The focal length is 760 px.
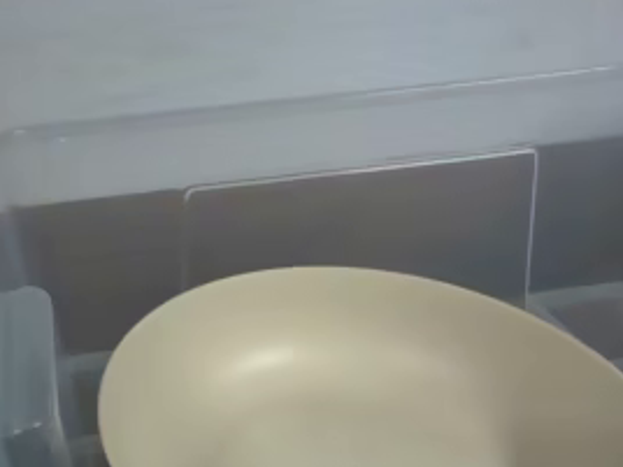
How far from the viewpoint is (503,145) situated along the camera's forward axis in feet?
1.410

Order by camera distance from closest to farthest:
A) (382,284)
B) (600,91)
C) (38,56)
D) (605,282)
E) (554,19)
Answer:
1. (382,284)
2. (600,91)
3. (605,282)
4. (38,56)
5. (554,19)

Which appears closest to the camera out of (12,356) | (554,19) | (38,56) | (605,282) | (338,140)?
(12,356)

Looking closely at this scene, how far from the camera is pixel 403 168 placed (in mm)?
416

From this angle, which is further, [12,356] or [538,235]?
[538,235]

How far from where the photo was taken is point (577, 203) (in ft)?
1.511

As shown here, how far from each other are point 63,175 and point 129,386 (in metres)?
0.116

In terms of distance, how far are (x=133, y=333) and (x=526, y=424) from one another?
0.542 ft

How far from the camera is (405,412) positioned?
34.4 cm

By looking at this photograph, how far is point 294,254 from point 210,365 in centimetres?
10.0

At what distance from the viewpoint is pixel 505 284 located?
1.546 ft

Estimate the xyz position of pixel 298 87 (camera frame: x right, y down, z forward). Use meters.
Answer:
(-0.013, -0.119, 0.635)

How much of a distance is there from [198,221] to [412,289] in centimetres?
11.1

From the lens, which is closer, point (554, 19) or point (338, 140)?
point (338, 140)

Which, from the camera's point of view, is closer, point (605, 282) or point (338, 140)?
point (338, 140)

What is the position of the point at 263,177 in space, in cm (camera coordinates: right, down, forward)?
(-2.6, -2.8, 39.2)

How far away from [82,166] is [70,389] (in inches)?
4.53

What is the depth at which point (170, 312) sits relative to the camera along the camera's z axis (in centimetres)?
33.2

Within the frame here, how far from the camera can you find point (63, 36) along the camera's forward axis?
1.830 ft

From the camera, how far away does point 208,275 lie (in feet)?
1.325

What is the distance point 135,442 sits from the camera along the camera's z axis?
0.282 m

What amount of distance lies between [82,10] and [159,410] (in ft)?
1.197

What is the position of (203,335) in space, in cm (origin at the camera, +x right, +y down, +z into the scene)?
(-4.9, 4.6, 33.8)
